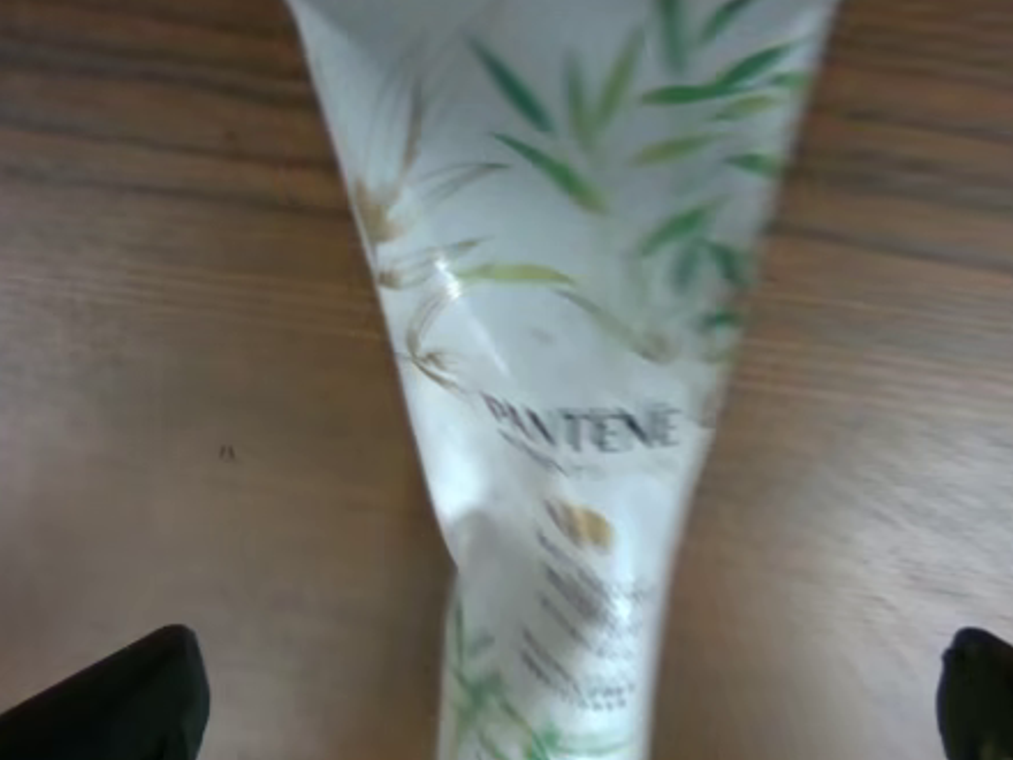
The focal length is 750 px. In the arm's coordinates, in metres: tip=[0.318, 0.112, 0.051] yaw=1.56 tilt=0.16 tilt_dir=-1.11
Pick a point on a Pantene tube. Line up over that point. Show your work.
Pantene tube: at (565, 114)
Where the gripper would land: (602, 453)
Error right in the picture ≈ -0.008 m
Error up in the picture ≈ 0.059 m
Picture right, in the arm's axes = (cos(yaw), sin(yaw)) = (cos(1.56), sin(1.56)) = (0.011, 1.000)
Picture up, in the arm's axes = (-sin(yaw), cos(yaw)) = (-1.000, 0.011)
Move = error right × picture right + error up × picture up = -0.008 × (0.011, 1.000) + 0.059 × (-1.000, 0.011) = (-0.059, -0.007) m
New position = tip + move = (0.318, 0.112) + (-0.059, -0.007) = (0.259, 0.105) m
Length of the move = √((-0.059)² + (-0.007)²) = 0.059 m
Already lined up (within 0.02 m)? 0.059 ≥ 0.02, so no
